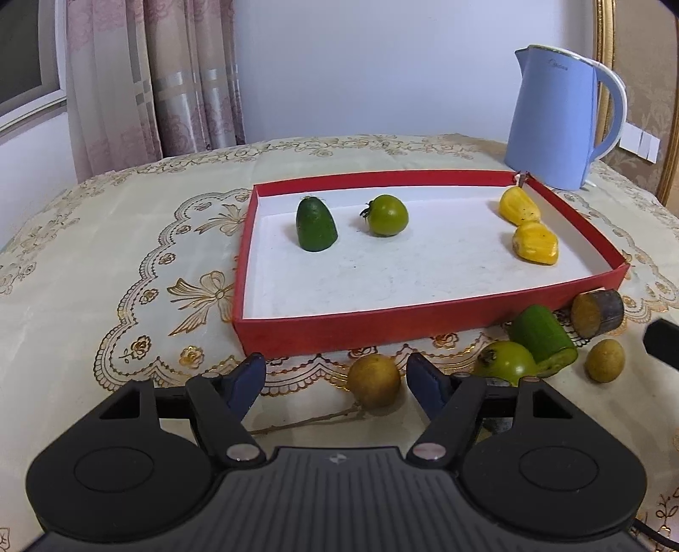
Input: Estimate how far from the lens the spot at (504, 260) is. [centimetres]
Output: Its depth is about 24.9 cm.
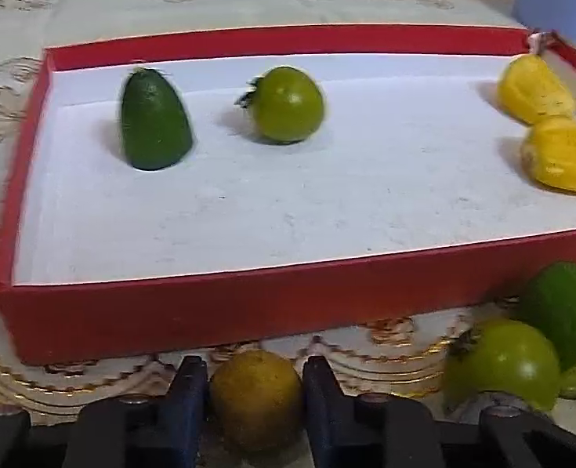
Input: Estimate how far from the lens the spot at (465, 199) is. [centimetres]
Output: Its depth is about 25.6 cm.
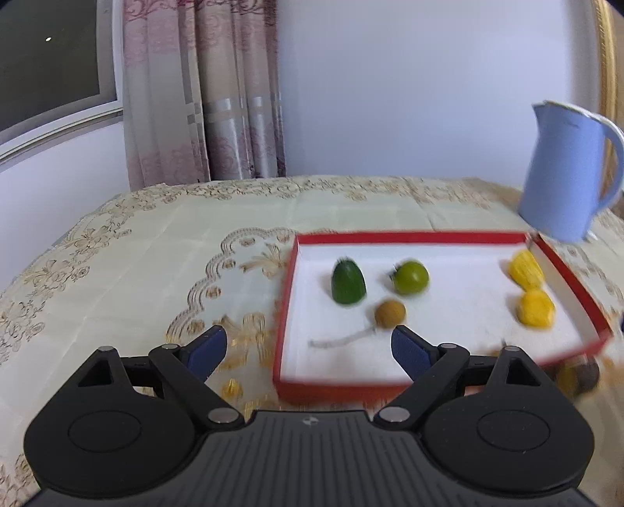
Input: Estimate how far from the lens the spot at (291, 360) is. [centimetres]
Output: Its depth is about 22.3 cm.
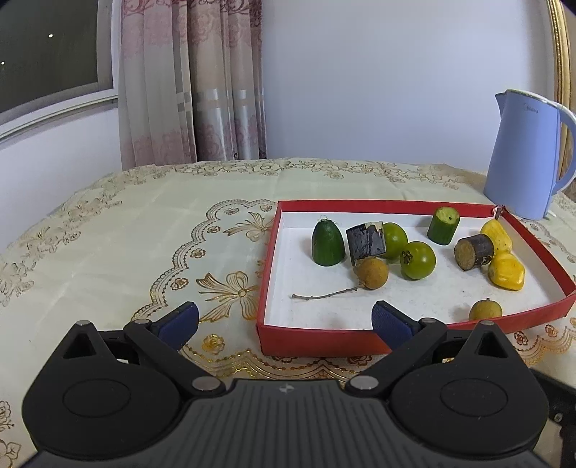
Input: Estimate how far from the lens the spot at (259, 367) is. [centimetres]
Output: Its depth is about 16.8 cm.
